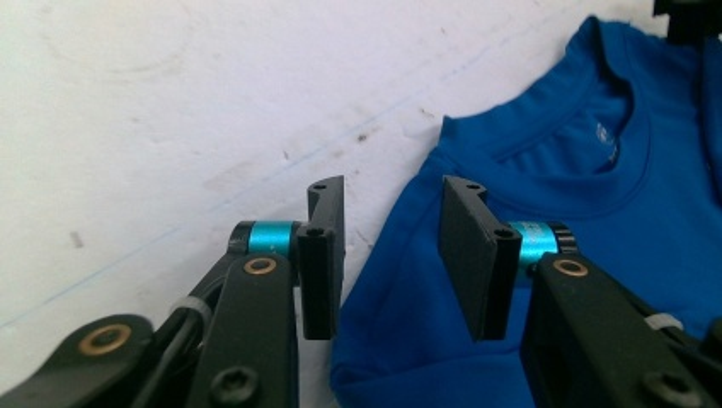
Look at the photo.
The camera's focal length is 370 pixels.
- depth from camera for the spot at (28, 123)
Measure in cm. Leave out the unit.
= 12
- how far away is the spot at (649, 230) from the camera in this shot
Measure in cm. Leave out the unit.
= 15
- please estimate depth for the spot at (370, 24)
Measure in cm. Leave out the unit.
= 17
